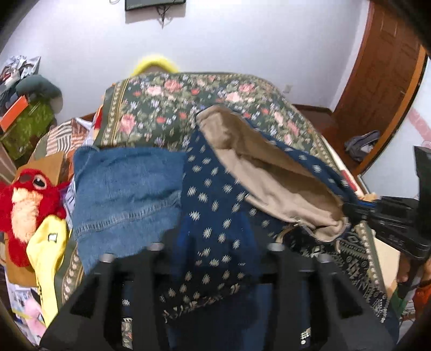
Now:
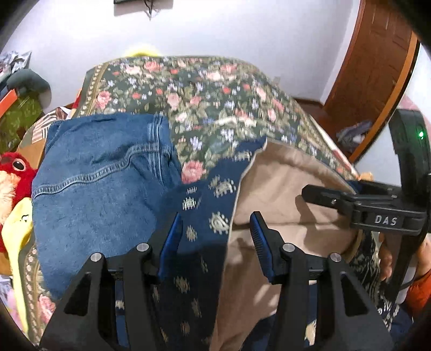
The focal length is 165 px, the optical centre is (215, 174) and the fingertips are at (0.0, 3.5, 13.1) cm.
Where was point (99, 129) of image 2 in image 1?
[136, 166]
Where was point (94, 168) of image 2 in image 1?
[138, 206]
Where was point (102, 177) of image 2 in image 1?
[148, 215]
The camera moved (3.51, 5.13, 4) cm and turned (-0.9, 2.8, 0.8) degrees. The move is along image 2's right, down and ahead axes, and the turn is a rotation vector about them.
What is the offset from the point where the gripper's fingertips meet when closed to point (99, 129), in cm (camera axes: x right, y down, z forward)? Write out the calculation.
Match in image 1: (136, 166)
Lens distortion: too large to triangulate
Estimated depth ≈ 19.8 cm
Right of the camera ≈ -17.6 cm
Down from the camera ≈ -6.7 cm
Offset = (right, down, depth) − fingertips = (-17.6, -6.7, 19.8) − (0.0, 3.5, 13.1) = (-17.6, -10.2, 6.7) cm
Between the fingers? no
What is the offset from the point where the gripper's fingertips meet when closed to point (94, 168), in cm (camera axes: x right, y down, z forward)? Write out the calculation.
Match in image 1: (138, 206)
Lens distortion: too large to triangulate
Estimated depth ≈ 16.9 cm
Right of the camera ≈ -15.4 cm
Down from the camera ≈ -0.7 cm
Offset = (right, down, depth) − fingertips = (-15.4, -0.7, 16.9) − (0.0, 3.5, 13.1) = (-15.4, -4.2, 3.8) cm
Between the fingers? no
